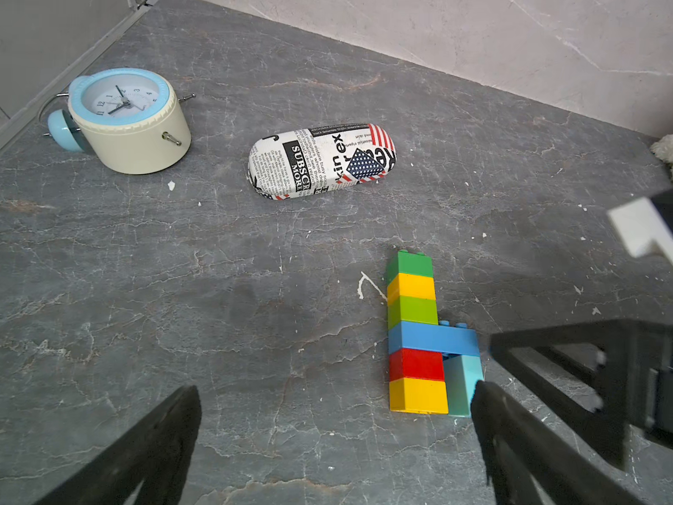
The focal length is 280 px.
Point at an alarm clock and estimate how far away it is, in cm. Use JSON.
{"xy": [123, 119], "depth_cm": 23.5}
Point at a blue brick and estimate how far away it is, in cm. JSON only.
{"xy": [418, 336], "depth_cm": 21.8}
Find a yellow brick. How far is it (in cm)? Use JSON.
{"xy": [418, 396], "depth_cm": 19.8}
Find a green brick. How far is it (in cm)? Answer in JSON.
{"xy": [409, 308], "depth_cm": 22.8}
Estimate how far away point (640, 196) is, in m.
0.41
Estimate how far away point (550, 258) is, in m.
0.32
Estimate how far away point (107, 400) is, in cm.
19.0
